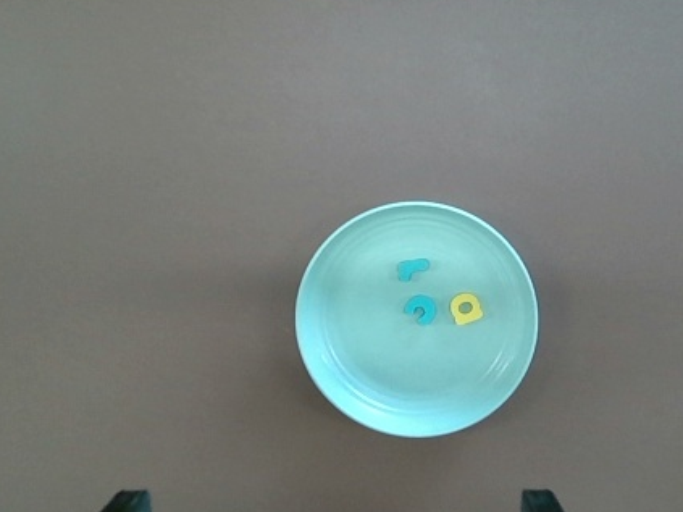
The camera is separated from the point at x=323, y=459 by 55.8 cm.
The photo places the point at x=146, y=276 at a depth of 55.3 cm.
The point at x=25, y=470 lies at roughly 59.3 cm from the camera.
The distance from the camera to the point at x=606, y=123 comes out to 48.9 cm.
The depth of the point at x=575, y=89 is 48.8 cm.
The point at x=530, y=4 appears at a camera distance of 48.3 cm.
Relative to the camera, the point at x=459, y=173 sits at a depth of 50.9 cm.
